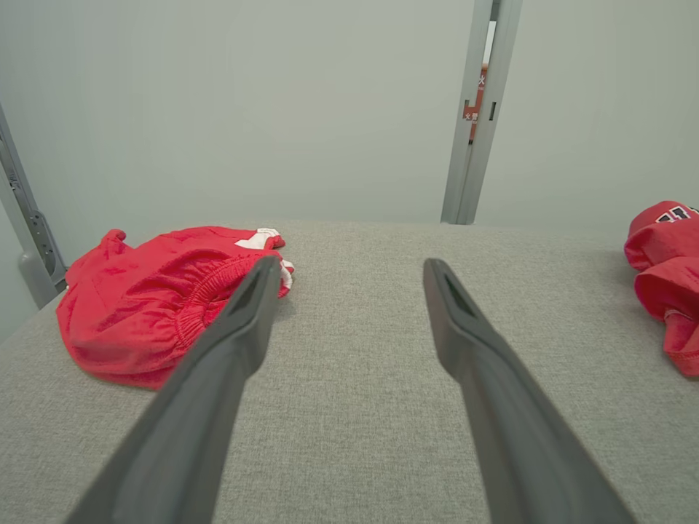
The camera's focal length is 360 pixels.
The spot at pixel (534, 153) from the spot at pixel (456, 340), distance, in m?
0.760 metres
am i right that the spot at pixel (534, 153) is further from camera than the spot at pixel (512, 250)
Yes
I want to know how far the spot at pixel (144, 364) is from the camera. Answer in m.
0.226 metres
From the camera, how far is the spot at pixel (89, 157), in m?
0.726 metres
How far apart are the spot at pixel (650, 302) and the spot at pixel (144, 364) in real space, point to point, in m?
0.399 metres
